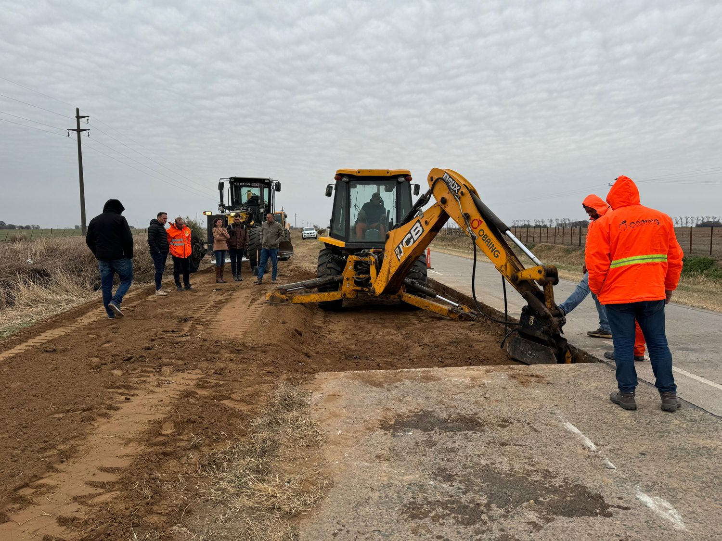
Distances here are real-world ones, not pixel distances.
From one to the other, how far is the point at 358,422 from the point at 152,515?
1.52 metres

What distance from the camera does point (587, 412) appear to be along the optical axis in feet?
12.3

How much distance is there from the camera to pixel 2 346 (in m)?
5.87

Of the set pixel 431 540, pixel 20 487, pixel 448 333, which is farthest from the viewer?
pixel 448 333

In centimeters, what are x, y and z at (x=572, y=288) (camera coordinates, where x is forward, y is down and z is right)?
(1241, 48, 550)

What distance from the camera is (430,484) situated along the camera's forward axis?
275 cm

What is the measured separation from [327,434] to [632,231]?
2.84 m

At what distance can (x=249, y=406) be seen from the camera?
4.05m

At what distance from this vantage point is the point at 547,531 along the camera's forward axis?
2342mm

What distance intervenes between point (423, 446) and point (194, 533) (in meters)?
1.50

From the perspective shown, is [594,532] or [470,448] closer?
[594,532]

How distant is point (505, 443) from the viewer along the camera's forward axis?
3242mm

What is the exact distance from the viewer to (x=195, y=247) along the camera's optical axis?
15406 mm

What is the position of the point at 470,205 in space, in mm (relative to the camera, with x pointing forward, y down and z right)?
(5883, -800, 1349)

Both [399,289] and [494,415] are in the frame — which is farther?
[399,289]

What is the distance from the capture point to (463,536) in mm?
2312

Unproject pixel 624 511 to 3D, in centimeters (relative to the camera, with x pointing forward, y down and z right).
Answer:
(249, 126, 137)

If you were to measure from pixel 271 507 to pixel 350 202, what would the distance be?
7.03 metres

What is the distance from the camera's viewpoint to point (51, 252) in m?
13.6

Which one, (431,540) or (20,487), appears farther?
(20,487)

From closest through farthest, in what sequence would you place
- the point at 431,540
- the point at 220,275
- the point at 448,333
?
the point at 431,540, the point at 448,333, the point at 220,275

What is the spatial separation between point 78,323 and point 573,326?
7.39 m

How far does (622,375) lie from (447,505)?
212 centimetres
